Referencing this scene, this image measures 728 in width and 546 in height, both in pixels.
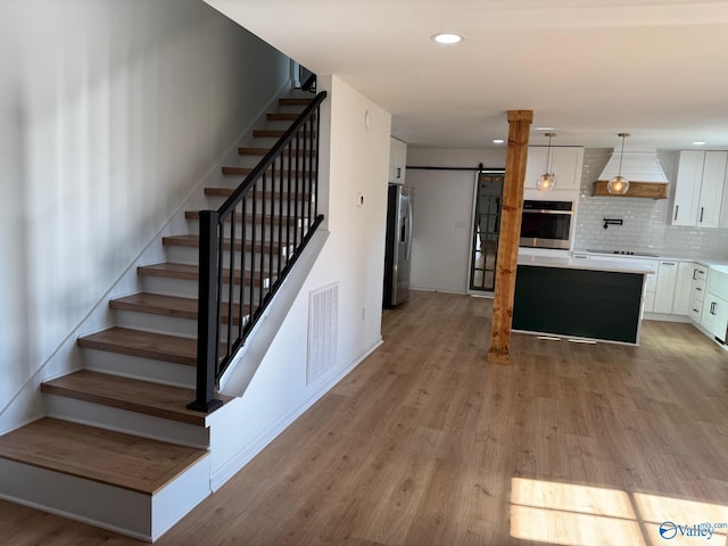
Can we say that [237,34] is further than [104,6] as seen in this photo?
Yes

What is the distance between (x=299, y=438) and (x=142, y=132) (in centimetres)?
221

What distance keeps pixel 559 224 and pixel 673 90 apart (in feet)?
12.1

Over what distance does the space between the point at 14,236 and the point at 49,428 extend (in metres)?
1.00

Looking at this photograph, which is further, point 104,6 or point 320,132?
point 320,132

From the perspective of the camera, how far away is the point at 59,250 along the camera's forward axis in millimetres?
2840

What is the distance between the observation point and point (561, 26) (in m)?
2.44

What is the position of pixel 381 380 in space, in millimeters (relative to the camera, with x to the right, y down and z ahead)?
(146, 890, 4289)

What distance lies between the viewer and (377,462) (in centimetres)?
295

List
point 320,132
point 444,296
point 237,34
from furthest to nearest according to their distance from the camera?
point 444,296, point 237,34, point 320,132

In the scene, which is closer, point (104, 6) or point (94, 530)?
point (94, 530)

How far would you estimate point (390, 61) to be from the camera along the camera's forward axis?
3.20 meters

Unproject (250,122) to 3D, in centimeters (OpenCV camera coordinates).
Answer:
(-103, -137, 473)

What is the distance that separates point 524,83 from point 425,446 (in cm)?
252

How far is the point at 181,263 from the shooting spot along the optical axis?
3.72m

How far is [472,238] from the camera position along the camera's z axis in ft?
27.1

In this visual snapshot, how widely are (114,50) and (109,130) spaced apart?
48cm

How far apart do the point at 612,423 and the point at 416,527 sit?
1.95 meters

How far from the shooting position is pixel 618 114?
15.0 feet

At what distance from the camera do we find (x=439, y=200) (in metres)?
8.34

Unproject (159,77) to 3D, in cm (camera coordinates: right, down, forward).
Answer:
(-139, -132, 352)

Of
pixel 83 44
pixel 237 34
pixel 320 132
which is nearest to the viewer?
pixel 83 44

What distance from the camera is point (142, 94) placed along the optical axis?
3.36 meters
